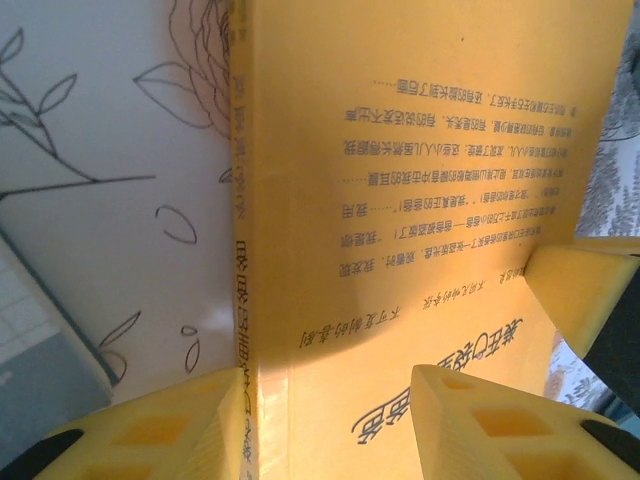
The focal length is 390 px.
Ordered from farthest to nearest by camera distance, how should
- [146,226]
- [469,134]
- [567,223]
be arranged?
[567,223] > [469,134] > [146,226]

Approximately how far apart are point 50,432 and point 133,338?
23mm

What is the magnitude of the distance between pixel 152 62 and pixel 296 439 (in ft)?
0.308

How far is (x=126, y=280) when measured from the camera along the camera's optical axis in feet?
0.261

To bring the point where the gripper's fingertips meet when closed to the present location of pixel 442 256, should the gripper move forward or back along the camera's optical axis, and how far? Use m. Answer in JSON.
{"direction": "forward", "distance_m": 0.023}

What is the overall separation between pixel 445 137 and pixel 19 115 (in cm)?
9.3

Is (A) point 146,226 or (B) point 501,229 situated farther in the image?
(B) point 501,229

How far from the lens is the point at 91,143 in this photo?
7.1 cm

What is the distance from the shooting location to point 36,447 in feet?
0.198

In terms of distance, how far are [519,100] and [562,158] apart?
39mm

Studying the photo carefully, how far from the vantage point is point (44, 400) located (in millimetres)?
76

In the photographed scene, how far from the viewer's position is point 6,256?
67 millimetres

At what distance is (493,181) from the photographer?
4.80 inches

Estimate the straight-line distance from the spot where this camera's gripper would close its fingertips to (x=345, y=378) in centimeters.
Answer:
1.3

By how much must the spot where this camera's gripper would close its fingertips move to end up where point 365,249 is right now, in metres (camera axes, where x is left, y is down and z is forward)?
(-0.009, -0.032, 0.005)

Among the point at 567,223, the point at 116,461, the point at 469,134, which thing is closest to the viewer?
the point at 116,461

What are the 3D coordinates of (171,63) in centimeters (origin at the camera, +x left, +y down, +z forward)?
(3.0, -3.4, 7.5)

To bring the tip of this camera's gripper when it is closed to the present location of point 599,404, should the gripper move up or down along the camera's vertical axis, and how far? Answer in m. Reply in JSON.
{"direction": "down", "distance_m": 0.087}

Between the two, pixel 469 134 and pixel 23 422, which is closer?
pixel 23 422

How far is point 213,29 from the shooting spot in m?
0.078

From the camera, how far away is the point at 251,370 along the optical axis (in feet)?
0.301

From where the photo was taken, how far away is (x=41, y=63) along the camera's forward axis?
6.4 centimetres

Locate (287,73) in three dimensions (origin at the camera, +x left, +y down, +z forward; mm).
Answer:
(7, -33, 77)

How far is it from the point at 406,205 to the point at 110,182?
69 mm

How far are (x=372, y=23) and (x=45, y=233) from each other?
78 millimetres

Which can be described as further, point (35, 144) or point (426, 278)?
point (426, 278)

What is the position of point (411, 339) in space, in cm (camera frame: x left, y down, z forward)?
(-2.7, 3.0, 11.8)
